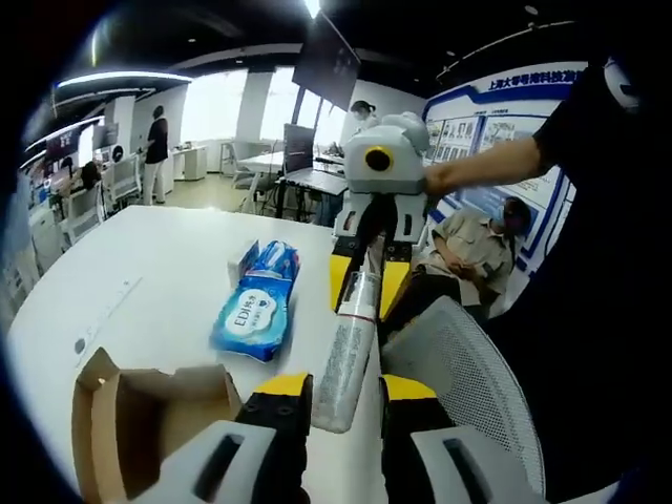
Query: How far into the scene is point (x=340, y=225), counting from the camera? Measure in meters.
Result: Maybe 0.209 meters.
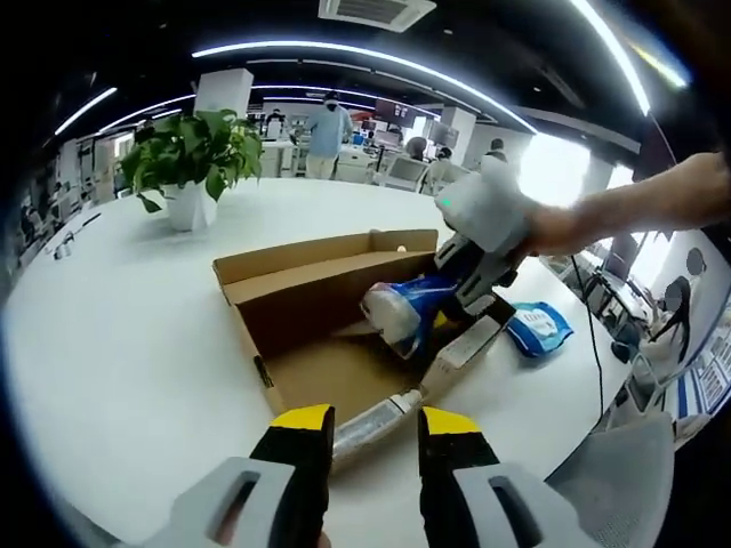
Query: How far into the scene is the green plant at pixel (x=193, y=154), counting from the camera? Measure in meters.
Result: Maybe 0.302 meters.
